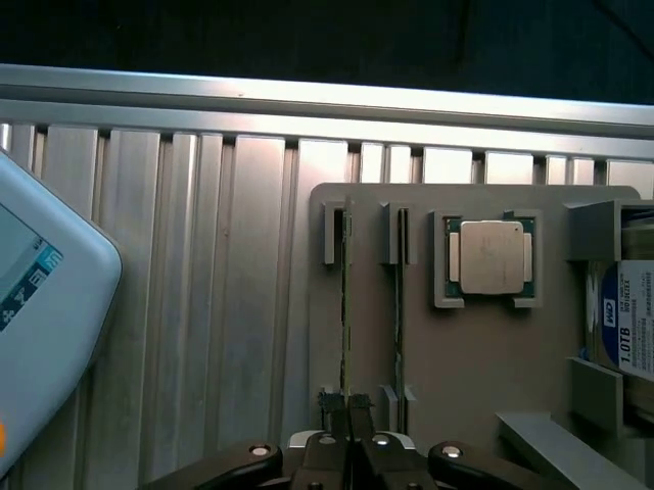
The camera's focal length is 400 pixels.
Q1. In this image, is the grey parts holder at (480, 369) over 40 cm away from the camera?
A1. Nope

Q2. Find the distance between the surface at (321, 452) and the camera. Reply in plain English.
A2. Along the camera's viewing axis, the surface at (321, 452) is 9.1 cm out.

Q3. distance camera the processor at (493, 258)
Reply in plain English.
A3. The camera is separated from the processor at (493, 258) by 23.3 cm.

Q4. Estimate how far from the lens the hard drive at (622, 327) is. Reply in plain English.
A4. From the lens, the hard drive at (622, 327) is about 21.2 cm away.

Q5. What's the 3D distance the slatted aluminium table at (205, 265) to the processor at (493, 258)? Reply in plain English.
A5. Measured in 3D, the distance from the slatted aluminium table at (205, 265) to the processor at (493, 258) is 17.4 cm.

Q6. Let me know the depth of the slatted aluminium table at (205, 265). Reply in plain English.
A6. The distance between the lens and the slatted aluminium table at (205, 265) is 25.3 cm.

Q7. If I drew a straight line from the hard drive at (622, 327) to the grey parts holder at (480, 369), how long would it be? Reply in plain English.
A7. Going straight from the hard drive at (622, 327) to the grey parts holder at (480, 369) covers 7.8 cm.

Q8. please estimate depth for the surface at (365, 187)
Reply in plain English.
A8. Looking through the camera, the surface at (365, 187) is about 24.9 cm away.

